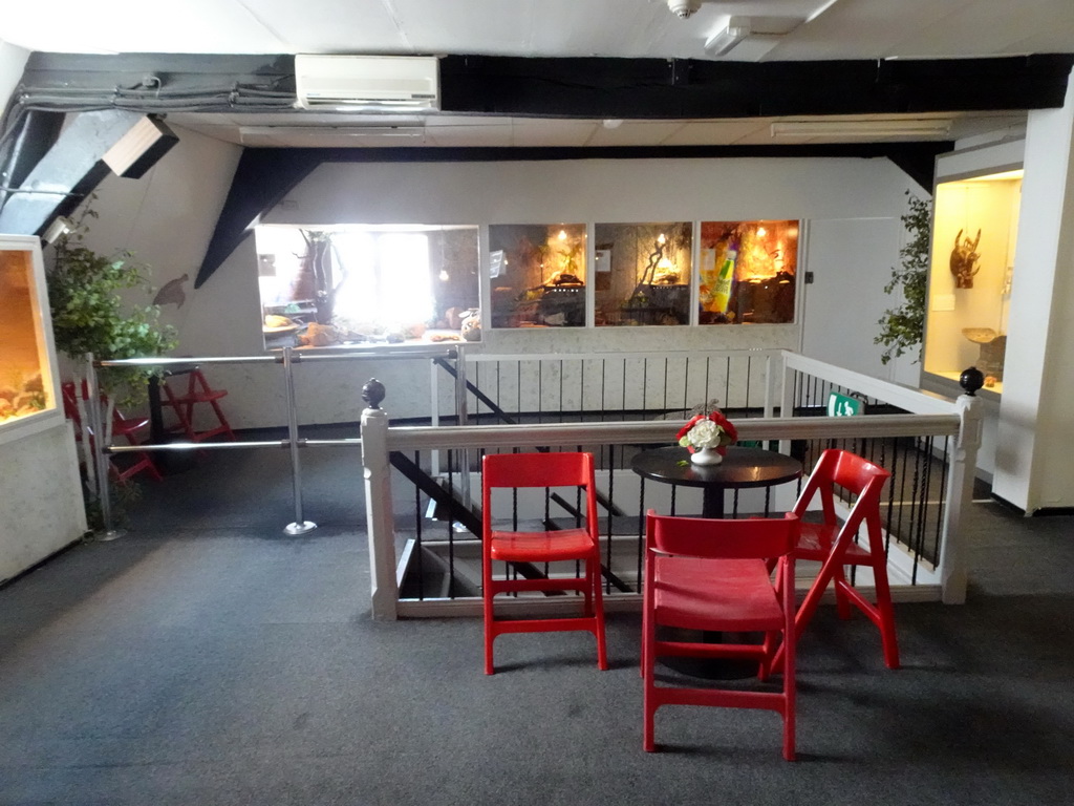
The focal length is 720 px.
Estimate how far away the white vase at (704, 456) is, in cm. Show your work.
Endpoints: (690, 457), (722, 457)
Actual size: about 13.3 cm
Apparent size = 722 - 690 = 32 px
Depth = focal length * actual size / apparent size = 720 * 13.3 / 32 = 299.2 cm
